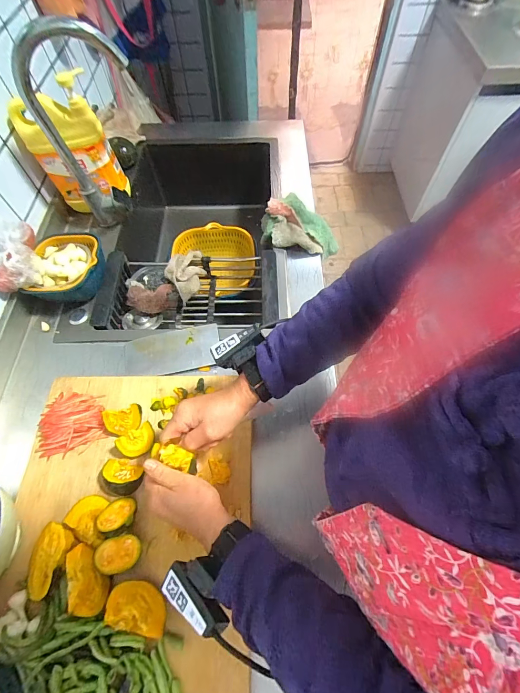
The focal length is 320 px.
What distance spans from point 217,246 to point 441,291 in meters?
0.830

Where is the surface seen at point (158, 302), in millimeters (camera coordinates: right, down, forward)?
(-216, -94, 680)

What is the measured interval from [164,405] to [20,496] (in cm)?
24.2

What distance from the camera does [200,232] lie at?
3.008 ft

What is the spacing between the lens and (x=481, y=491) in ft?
0.509

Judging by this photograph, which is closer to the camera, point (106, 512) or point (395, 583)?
point (395, 583)

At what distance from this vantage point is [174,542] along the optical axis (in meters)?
0.436

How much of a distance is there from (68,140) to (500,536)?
0.848 metres

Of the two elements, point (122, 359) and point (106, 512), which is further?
point (122, 359)

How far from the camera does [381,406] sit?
0.206 metres

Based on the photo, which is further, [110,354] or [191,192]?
[191,192]

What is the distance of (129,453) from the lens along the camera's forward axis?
47.5 cm

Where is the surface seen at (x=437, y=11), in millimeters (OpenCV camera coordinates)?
(869, -1639, 1583)

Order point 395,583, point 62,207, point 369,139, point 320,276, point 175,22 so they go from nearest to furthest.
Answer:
point 395,583 → point 320,276 → point 62,207 → point 175,22 → point 369,139

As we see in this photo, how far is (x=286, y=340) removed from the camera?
38.9 cm

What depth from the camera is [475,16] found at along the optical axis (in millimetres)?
1435

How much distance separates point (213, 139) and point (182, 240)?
0.978 ft

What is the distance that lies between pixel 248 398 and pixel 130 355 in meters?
0.314

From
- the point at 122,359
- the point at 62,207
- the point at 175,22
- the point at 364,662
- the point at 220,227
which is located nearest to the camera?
the point at 364,662

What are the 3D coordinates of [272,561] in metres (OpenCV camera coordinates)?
(0.011, 0.203, 0.301)

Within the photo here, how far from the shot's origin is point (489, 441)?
6.16 inches

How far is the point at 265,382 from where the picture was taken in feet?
1.265

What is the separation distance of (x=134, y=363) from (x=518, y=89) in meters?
1.763
